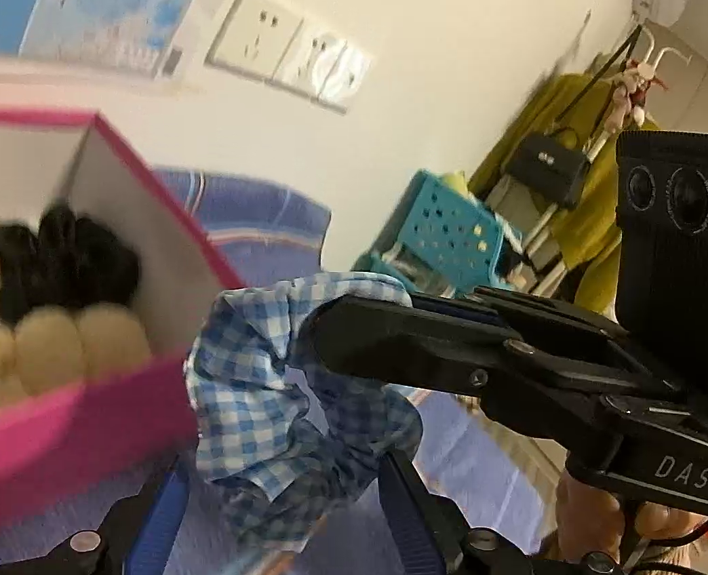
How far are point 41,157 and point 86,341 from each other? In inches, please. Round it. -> 7 in.
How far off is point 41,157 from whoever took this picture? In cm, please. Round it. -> 25 cm.
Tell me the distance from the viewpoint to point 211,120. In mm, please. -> 397 mm.
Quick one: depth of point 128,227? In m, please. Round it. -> 0.25 m.
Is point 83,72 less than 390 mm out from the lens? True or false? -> True.
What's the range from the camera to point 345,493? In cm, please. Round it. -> 11 cm.
